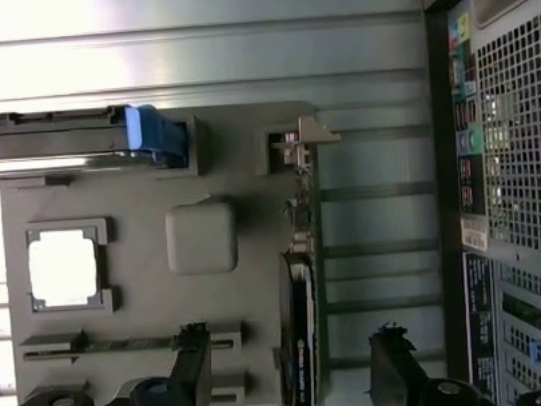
Please determine whether the spot at 388,237 is closer to the camera than the gpu at 298,366.
a: No b: Yes
a
What is the true 3D distance from the spot at 76,16 to the gpu at 298,366?
a: 19.2 inches b: 10.7 inches
b
the depth at the spot at 76,16?
a: 14.0 inches b: 3.6 inches c: 27.7 inches d: 7.1 inches
a
How far are the spot at 0,246 and the spot at 170,16 from each other?
a: 7.8 inches b: 12.1 inches
a
How far does the spot at 0,246 lie from the point of view of this shot?
a: 28.6 inches b: 14.3 inches
b
What distance separates the spot at 170,16 from the camera?
a: 14.0 inches b: 4.4 inches c: 7.8 inches d: 25.2 inches
a
